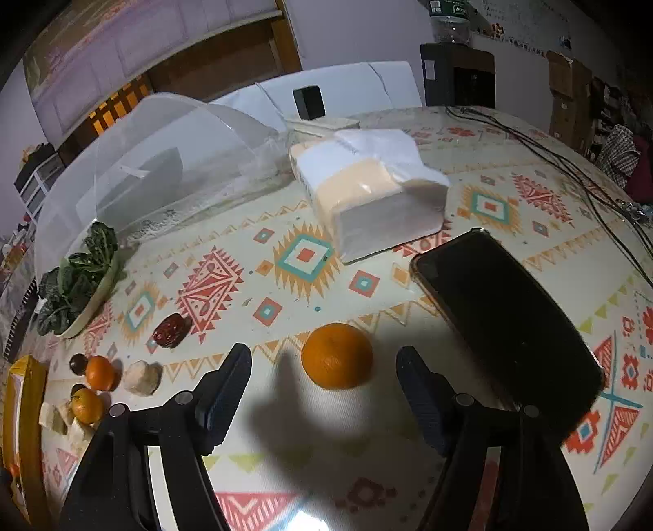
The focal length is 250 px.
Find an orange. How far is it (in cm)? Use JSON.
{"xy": [336, 354], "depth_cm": 11.2}
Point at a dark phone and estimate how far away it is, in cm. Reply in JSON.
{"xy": [511, 323], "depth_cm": 11.4}
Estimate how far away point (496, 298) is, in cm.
12.6
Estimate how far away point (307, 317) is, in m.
0.164
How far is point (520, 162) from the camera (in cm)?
24.1
